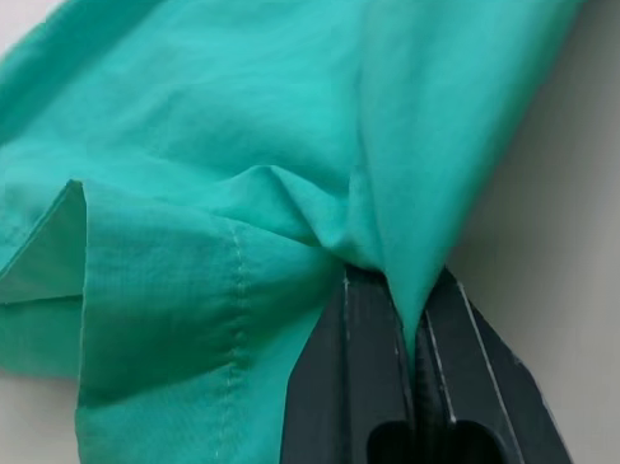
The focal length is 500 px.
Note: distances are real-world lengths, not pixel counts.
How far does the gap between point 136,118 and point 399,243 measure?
0.12m

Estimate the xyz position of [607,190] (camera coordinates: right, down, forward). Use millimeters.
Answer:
(76, -11, 123)

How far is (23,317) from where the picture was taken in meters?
0.13

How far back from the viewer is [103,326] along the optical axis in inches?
3.24

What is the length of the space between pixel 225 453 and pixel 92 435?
0.073ft

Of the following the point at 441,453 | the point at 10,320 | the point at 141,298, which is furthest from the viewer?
the point at 10,320

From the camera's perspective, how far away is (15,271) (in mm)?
114

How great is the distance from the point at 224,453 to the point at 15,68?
193mm

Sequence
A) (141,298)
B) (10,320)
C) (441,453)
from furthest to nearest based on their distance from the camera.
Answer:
1. (10,320)
2. (141,298)
3. (441,453)

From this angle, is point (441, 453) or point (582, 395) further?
point (582, 395)

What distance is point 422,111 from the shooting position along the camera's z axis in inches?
3.15

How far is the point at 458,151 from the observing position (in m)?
0.08

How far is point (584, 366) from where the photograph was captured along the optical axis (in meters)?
0.10

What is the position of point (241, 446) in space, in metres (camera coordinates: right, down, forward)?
(-0.011, 0.035, 0.081)

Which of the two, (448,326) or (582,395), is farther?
(582,395)

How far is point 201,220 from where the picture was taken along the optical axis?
3.52 inches

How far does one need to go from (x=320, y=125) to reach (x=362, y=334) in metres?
0.06

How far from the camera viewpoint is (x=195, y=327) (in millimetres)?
86

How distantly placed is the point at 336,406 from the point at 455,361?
16 millimetres

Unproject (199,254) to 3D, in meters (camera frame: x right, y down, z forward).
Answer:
(-0.019, 0.004, 0.087)

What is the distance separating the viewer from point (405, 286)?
71mm

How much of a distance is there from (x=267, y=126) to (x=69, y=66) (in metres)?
0.14
